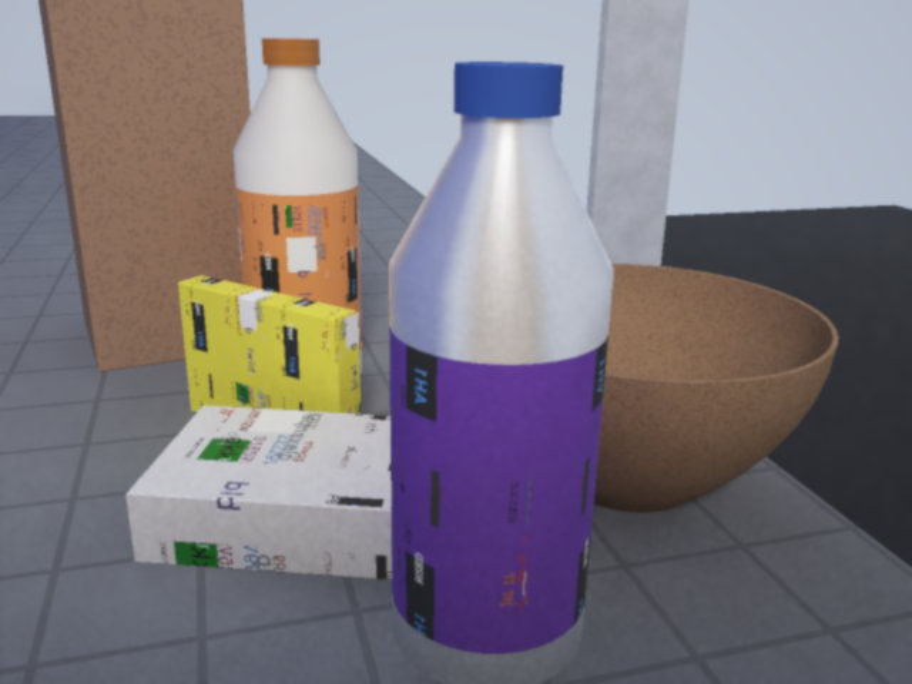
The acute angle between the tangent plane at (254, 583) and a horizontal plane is 0°.
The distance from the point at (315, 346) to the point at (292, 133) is 12 cm.
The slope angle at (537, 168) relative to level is 61°.
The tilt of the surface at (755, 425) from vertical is 15°.
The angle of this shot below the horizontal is 21°.
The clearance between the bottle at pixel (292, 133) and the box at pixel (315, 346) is 3 cm.
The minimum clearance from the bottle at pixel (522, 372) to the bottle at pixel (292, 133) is 18 cm.
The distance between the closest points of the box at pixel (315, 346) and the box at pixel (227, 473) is 1 cm.
